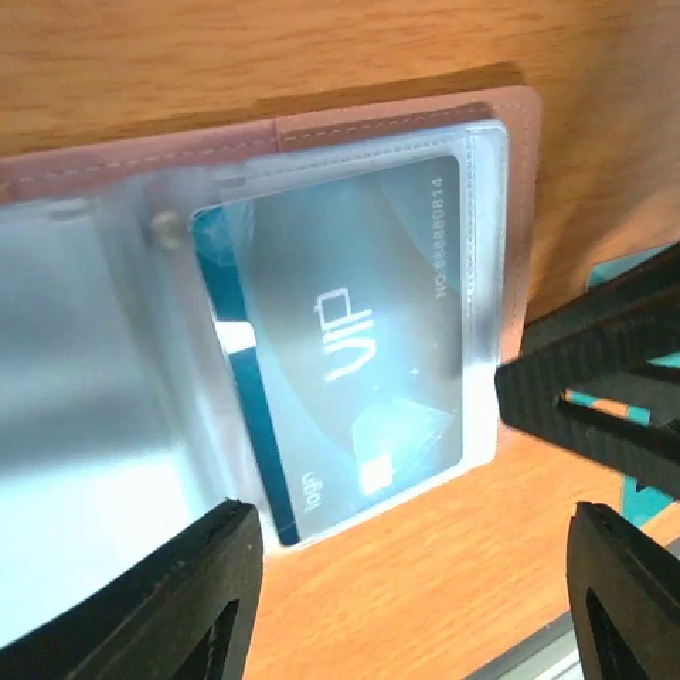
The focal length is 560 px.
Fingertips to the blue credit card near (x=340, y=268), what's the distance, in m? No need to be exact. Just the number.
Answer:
0.05
